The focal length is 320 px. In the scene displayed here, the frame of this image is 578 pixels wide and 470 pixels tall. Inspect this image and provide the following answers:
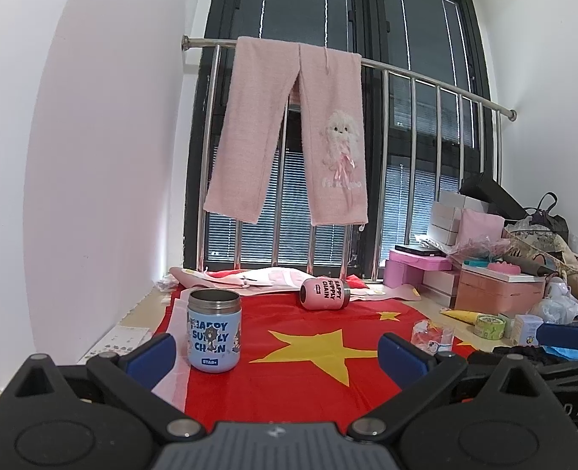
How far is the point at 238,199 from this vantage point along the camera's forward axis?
0.999 m

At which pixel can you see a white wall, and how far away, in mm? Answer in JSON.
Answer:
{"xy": [89, 187], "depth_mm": 431}

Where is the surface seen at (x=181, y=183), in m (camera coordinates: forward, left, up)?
(1.155, 0.409, 0.201)

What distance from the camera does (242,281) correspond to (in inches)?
36.86

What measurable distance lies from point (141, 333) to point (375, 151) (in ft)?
3.540

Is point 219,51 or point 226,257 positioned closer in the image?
point 219,51

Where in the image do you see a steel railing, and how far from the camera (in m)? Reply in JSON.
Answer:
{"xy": [277, 232], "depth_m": 1.139}

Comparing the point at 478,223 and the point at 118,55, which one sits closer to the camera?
the point at 118,55

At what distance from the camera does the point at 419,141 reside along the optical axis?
1265mm

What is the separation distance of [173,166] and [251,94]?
1.330 ft

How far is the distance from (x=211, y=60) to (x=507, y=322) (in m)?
1.305

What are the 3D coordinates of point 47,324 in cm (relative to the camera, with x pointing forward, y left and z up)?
(29.9, 30.1, -10.5)

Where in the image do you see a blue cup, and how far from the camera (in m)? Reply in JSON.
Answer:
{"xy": [214, 331], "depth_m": 0.418}

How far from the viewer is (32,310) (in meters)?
0.264

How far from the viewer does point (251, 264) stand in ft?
3.954

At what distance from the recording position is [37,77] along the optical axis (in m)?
0.237

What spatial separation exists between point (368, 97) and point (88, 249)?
1.207 m

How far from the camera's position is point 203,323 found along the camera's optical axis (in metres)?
0.418

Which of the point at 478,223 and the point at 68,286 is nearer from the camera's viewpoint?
the point at 68,286

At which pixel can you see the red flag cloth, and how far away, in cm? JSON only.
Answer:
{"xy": [305, 382], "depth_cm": 42.1}

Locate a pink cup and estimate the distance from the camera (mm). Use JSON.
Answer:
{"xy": [325, 294], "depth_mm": 798}

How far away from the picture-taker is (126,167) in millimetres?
615
